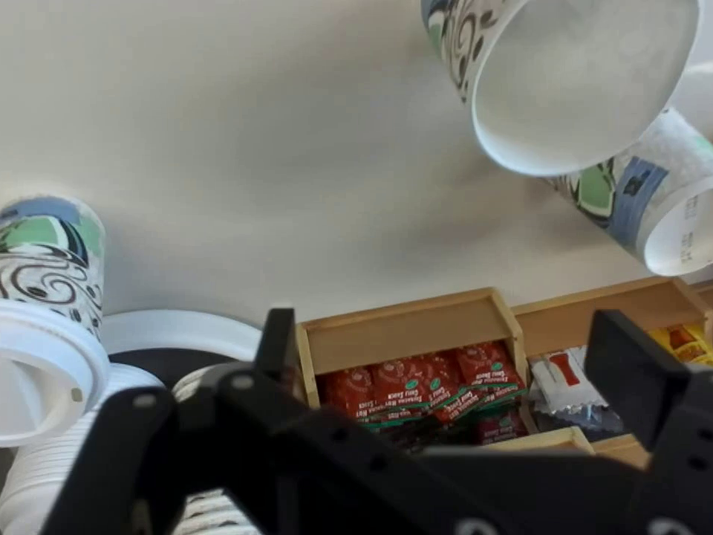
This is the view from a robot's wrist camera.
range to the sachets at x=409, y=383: 38.9 centimeters
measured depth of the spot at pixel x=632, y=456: 38.1 centimeters
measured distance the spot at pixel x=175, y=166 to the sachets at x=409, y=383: 21.5 centimeters
